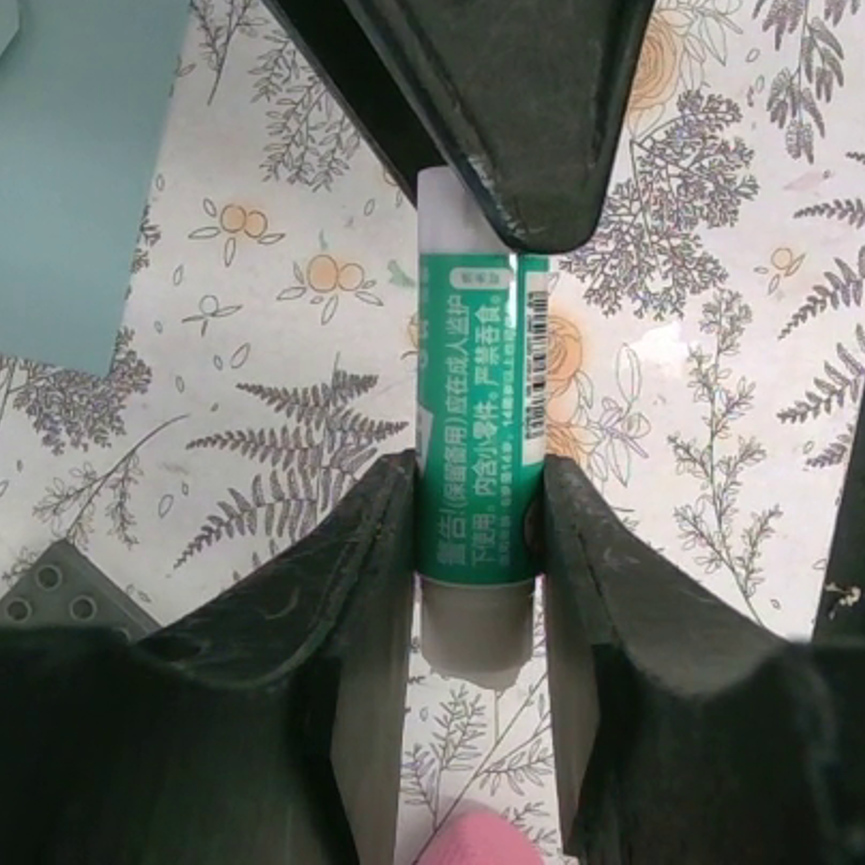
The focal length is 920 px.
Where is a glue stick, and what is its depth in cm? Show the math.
Location: (484, 287)
Edge pixels: (419, 427), (543, 428)
Size in the image = sqrt((543 - 419)^2 + (428 - 427)^2) = 124 px
True size ≈ 1.8 cm
Depth = focal length * true size / size in the image = 920 * 1.8 / 124 = 13.4 cm
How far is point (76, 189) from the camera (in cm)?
32.0
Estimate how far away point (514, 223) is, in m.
0.114
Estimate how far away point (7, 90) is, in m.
0.318
